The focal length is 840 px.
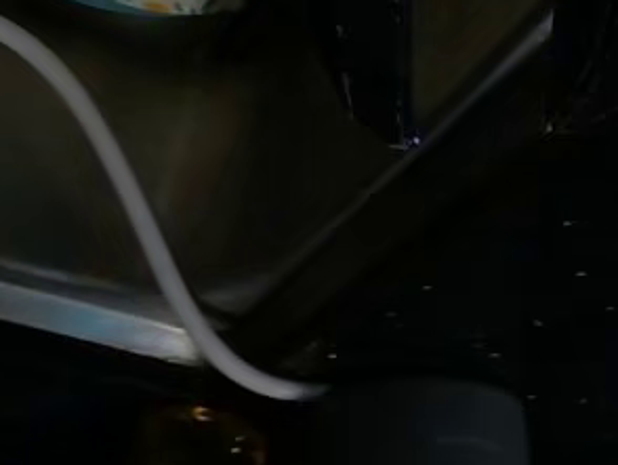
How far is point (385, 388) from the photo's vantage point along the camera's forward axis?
1.337 ft

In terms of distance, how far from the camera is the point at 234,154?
1.466 feet

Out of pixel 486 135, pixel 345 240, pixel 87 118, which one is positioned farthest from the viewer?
pixel 87 118

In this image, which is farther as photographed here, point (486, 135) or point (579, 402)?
point (579, 402)

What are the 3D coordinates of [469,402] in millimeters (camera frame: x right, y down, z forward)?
(79, 83, 400)

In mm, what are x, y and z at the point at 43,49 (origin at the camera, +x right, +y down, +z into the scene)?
(-132, -92, 436)

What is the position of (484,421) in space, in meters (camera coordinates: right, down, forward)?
(0.086, 0.093, 0.398)

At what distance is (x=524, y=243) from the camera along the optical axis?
313 millimetres

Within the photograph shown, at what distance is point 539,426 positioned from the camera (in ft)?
1.516

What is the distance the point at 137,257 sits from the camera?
1.446 feet

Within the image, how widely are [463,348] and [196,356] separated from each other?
0.490 ft

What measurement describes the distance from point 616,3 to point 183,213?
370 millimetres

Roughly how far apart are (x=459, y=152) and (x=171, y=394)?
0.830 ft

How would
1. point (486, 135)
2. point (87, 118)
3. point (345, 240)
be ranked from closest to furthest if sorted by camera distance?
point (486, 135)
point (345, 240)
point (87, 118)

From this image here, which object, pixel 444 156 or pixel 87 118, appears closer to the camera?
pixel 444 156

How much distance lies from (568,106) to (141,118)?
0.380 m

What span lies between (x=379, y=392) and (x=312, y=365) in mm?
37

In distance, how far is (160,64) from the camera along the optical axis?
47.9 centimetres

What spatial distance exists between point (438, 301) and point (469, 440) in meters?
0.079

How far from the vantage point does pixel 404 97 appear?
10.0cm

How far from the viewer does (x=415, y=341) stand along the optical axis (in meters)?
0.388

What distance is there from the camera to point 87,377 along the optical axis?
0.466m
